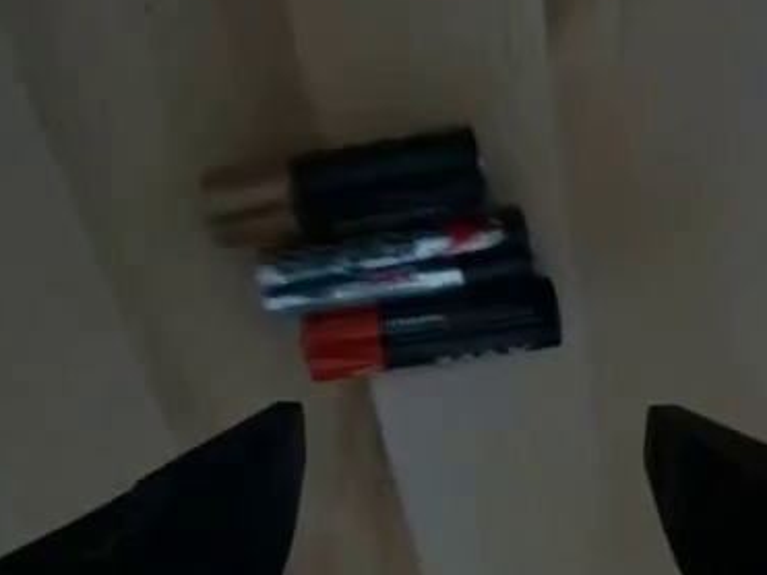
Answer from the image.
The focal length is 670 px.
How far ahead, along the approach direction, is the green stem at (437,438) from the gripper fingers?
I don't see the green stem anywhere in the frame.
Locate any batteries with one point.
(400,280)
